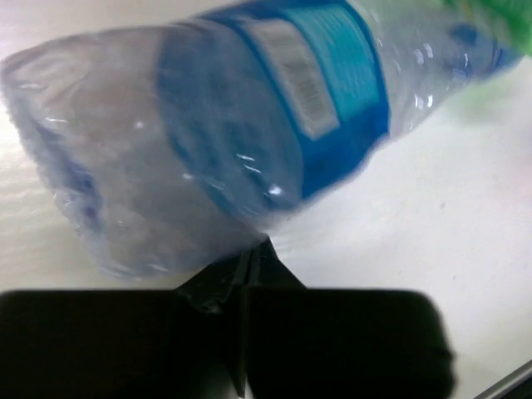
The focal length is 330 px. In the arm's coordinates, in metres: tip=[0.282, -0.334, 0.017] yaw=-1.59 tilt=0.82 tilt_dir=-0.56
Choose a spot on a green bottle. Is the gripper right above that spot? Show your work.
Green bottle: at (507, 18)
Going straight down, the gripper lands at: (250, 237)
Offset right in the image ~ 0.124 m
Offset up in the image ~ 0.102 m
Image right, in the arm's axes = (cos(yaw), sin(yaw)) = (cos(-1.59), sin(-1.59)) = (-0.019, -1.000)
Image up, in the arm's axes = (-sin(yaw), cos(yaw)) = (1.000, -0.019)
Move = offset right * image right + offset up * image up = 0.124 * (-0.019, -1.000) + 0.102 * (1.000, -0.019) = (0.100, -0.126) m
New position = tip + move = (0.282, -0.334) + (0.100, -0.126) = (0.382, -0.460) m
Length of the move = sqrt(0.100**2 + (-0.126)**2) = 0.161 m
Lined up (within 0.02 m)? 0.161 >= 0.02, so no
